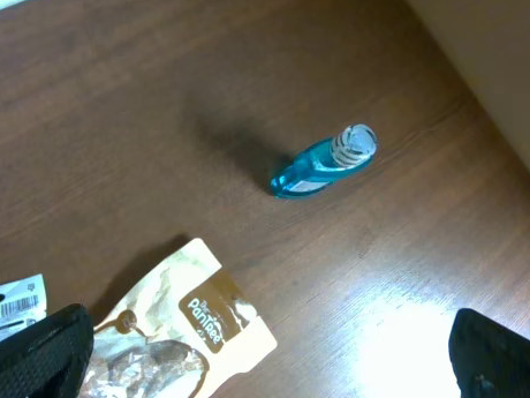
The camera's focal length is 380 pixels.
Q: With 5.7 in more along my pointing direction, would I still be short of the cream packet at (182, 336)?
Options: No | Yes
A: Yes
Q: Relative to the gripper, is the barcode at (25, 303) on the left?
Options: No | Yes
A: Yes
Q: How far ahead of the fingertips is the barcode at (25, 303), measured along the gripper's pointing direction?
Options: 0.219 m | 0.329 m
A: 0.219 m
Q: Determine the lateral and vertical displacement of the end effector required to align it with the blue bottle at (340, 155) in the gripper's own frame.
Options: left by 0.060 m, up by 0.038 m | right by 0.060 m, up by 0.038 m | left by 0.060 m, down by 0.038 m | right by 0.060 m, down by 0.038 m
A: right by 0.060 m, down by 0.038 m
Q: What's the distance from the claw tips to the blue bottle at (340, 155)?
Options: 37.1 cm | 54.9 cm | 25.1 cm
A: 25.1 cm
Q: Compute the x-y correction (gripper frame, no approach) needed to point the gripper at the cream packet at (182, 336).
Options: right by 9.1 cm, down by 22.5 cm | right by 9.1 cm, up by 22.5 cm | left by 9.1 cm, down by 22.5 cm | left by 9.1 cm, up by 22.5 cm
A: left by 9.1 cm, down by 22.5 cm
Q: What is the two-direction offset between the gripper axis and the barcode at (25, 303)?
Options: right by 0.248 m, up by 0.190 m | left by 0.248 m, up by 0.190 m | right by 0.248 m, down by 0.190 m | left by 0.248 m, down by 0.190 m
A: left by 0.248 m, down by 0.190 m
